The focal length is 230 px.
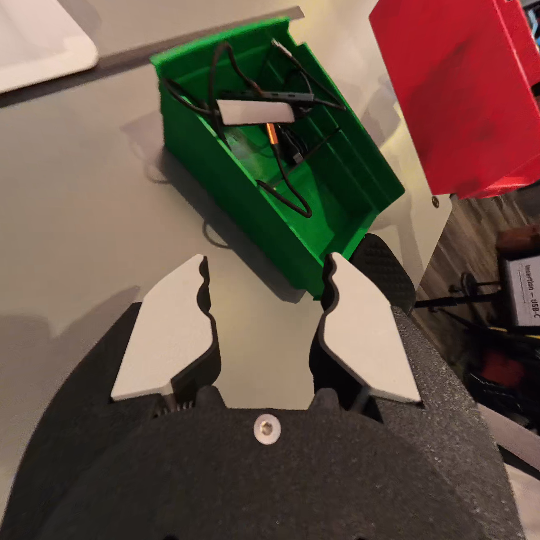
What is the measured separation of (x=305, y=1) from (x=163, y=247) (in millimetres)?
615

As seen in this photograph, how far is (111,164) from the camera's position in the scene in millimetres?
252

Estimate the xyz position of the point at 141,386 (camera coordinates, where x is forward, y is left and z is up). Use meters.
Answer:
(0.061, 0.034, -0.031)

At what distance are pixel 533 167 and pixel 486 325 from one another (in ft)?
7.02

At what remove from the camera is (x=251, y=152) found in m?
0.34

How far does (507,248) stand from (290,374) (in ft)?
10.63

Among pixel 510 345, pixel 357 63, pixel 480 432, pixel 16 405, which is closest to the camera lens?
pixel 480 432

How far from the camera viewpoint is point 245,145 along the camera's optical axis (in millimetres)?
343

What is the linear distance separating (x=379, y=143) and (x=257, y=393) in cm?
57.0

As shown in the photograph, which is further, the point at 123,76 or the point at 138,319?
the point at 123,76

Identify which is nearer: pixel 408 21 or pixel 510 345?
pixel 408 21

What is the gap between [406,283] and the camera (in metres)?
0.44

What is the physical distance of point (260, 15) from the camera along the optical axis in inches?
15.95

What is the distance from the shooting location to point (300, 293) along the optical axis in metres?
0.34

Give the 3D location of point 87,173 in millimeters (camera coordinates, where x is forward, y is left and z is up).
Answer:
(240, 194, 102)

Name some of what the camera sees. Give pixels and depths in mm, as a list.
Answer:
- grey hub [255,112]: 235 mm
- green bin [231,187]: 252 mm
- table [73,181]: 233 mm
- orange-tipped plug [271,134]: 251 mm

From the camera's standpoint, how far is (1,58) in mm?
220

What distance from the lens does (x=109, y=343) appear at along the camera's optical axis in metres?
0.07
